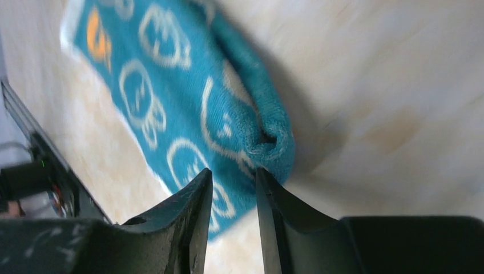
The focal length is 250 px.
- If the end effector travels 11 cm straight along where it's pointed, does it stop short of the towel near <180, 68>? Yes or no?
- no
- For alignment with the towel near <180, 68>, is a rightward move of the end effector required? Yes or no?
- no
